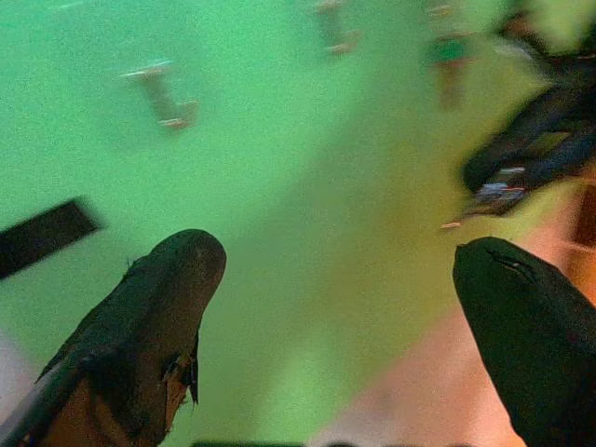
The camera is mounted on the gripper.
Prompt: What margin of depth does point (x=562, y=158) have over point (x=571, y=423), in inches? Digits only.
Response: 3

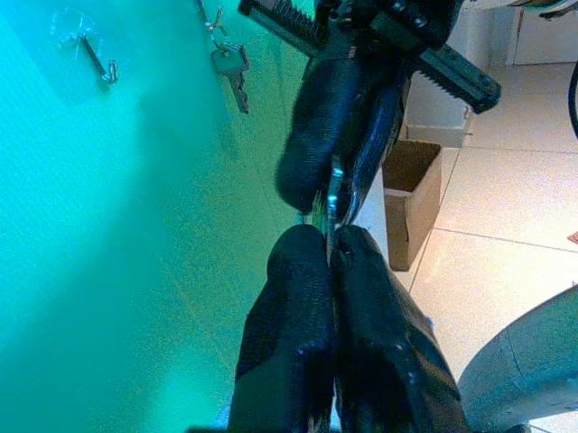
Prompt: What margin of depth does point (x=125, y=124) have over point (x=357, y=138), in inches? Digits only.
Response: 4

